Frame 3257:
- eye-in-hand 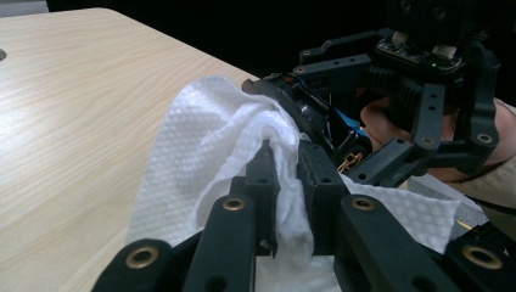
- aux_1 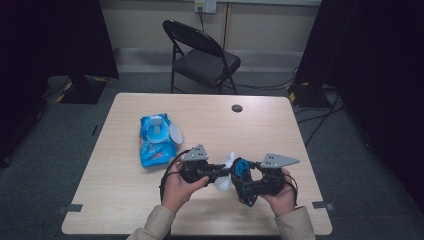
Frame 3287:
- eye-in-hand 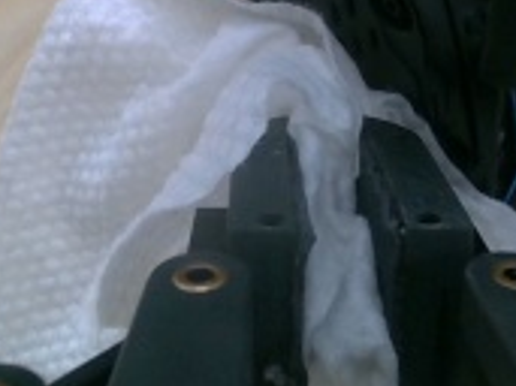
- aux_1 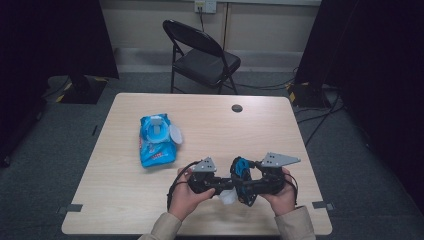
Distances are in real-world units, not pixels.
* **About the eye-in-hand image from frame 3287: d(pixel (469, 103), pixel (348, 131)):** 2 cm.
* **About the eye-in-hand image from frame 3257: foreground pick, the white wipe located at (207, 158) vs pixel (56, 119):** The white wipe located at (207, 158).
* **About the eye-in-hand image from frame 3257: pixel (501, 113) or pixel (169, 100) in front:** Pixel (501, 113).
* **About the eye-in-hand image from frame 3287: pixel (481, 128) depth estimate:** 10 cm.
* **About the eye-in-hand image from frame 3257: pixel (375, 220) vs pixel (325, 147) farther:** Pixel (325, 147).
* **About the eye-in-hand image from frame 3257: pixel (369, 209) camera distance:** 7 cm.
